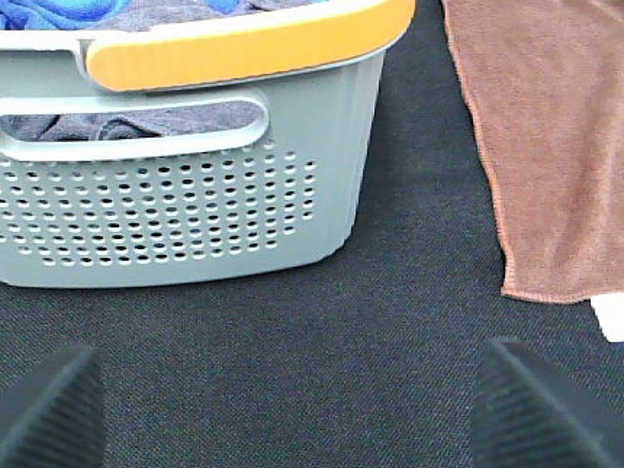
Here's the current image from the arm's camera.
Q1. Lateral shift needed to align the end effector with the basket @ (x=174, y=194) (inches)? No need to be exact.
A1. 2 inches to the left or so.

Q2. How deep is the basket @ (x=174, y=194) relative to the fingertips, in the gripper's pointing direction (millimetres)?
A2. 224 millimetres.

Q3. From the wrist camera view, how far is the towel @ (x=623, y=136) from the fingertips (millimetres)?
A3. 440 millimetres from the fingertips.

